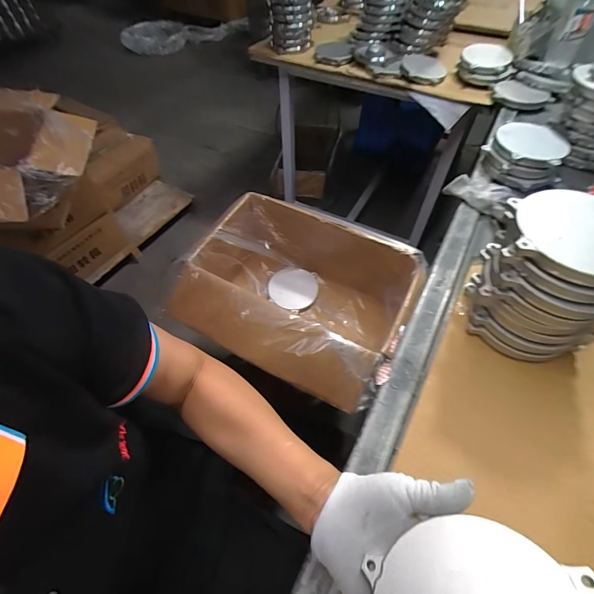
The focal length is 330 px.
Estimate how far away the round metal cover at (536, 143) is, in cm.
65.0
